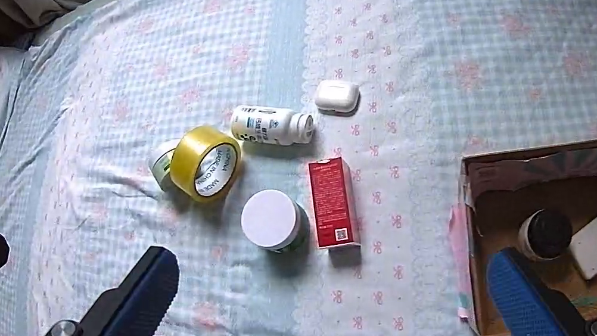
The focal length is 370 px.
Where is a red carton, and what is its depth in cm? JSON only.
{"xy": [331, 190], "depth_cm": 42.3}
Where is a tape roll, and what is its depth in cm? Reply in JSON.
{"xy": [199, 160], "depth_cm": 42.8}
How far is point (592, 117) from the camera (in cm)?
39.7
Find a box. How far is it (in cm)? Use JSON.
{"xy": [580, 179], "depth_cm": 37.1}
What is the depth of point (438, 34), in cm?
50.4
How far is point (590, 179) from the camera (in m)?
0.366
